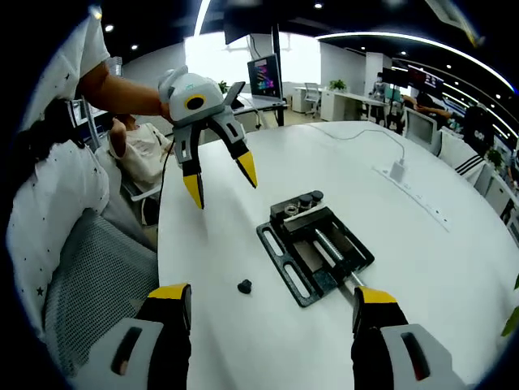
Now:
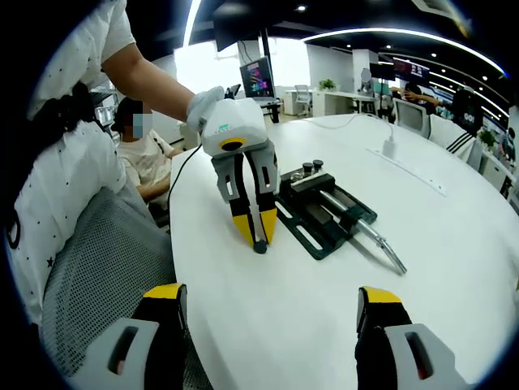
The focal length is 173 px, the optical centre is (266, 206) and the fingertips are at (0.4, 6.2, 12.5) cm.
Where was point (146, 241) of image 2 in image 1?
[132, 262]
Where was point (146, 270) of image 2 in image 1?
[133, 292]
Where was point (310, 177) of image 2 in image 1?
[306, 212]
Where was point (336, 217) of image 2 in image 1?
[329, 261]
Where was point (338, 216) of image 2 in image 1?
[331, 260]
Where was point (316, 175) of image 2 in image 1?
[313, 210]
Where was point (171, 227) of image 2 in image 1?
[158, 243]
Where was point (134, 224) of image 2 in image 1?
[120, 246]
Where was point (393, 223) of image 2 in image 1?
[390, 266]
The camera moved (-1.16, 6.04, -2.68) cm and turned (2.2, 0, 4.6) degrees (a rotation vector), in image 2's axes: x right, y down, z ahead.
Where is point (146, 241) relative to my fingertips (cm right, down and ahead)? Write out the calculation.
In image 1: (132, 262)
Lens distortion: too large to triangulate
Depth ≈ 23.2 cm
Right of the camera ≈ -20.1 cm
Down from the camera ≈ 5.9 cm
Offset = (right, down, depth) − fingertips = (-20.1, 5.9, 23.2) − (0.4, 6.2, 12.5) = (-20.5, -0.3, 10.7) cm
Would the fingertips close on that exact spot? no
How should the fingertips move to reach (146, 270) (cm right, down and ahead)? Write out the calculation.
In image 1: (133, 292)
Lens distortion: too large to triangulate
Depth ≈ 19.9 cm
Right of the camera ≈ -18.1 cm
Down from the camera ≈ 9.7 cm
Offset = (right, down, depth) − fingertips = (-18.1, 9.7, 19.9) − (0.4, 6.2, 12.5) = (-18.5, 3.5, 7.4) cm
Would the fingertips close on that exact spot? no
